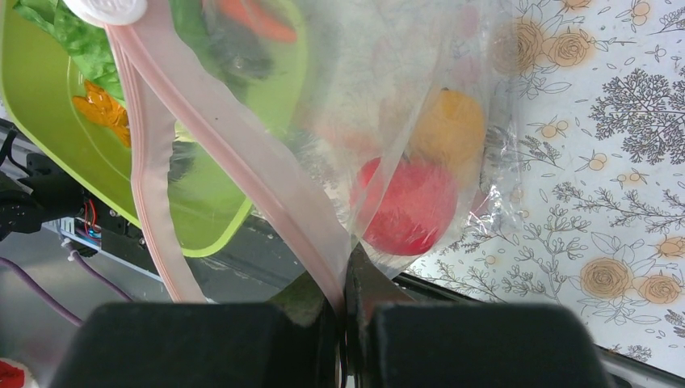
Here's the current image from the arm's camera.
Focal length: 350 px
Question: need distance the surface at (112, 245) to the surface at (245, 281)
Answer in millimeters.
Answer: They're about 227mm apart.

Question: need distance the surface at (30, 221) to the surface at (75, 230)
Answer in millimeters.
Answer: They're about 104mm apart.

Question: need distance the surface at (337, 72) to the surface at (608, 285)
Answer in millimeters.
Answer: They're about 322mm apart.

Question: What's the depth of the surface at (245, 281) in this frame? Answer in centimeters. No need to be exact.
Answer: Its depth is about 44cm.

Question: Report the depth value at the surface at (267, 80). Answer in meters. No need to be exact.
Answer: Somewhere near 0.36m.

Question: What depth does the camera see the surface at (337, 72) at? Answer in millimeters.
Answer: It's 347mm away.

